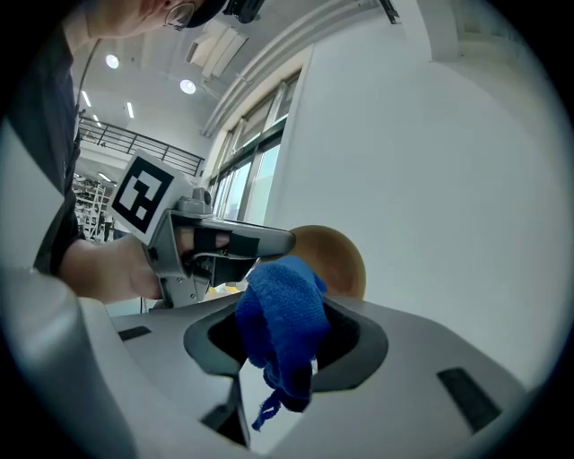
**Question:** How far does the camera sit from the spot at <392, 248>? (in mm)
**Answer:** 386 mm

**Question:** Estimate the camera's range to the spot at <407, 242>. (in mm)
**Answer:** 355 mm

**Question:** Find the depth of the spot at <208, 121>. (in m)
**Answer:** 3.583 m

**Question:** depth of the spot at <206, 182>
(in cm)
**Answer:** 338.7 cm

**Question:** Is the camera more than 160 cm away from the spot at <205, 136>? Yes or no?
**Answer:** Yes

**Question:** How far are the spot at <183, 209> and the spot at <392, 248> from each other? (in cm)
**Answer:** 53.8 cm

